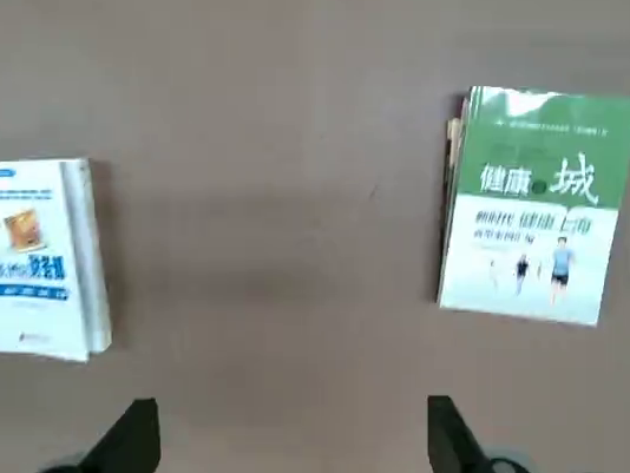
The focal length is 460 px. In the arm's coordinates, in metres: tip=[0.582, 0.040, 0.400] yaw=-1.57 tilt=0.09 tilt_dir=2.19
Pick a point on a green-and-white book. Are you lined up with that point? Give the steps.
Green-and-white book: pixel (539, 204)
Where the gripper would land: (339, 230)
Offset right in the picture ≈ 0.213 m
Offset up in the picture ≈ 0.033 m
Picture right, in the arm's axes = (cos(yaw), sin(yaw)) = (cos(-1.57), sin(-1.57)) = (0.001, -1.000)
Picture up, in the arm's axes = (-sin(yaw), cos(yaw)) = (1.000, 0.001)
Move = offset right × picture right + offset up × picture up = 0.213 × (0.001, -1.000) + 0.033 × (1.000, 0.001) = (0.033, -0.213) m
Target = tip + move = (0.582, 0.040) + (0.033, -0.213) = (0.615, -0.173) m
Length of the move = √(0.033² + (-0.213)²) = 0.216 m
Lined up (within 0.02 m)? 0.216 ≥ 0.02, so no
